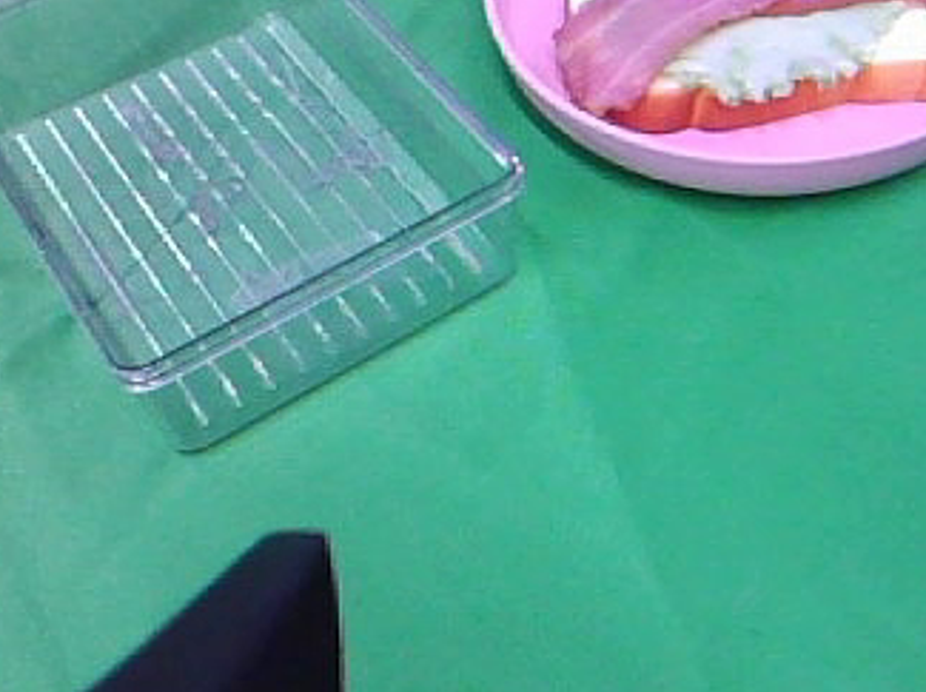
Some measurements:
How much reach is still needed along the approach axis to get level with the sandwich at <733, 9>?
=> 40.5 centimetres
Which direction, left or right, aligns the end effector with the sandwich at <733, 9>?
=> right
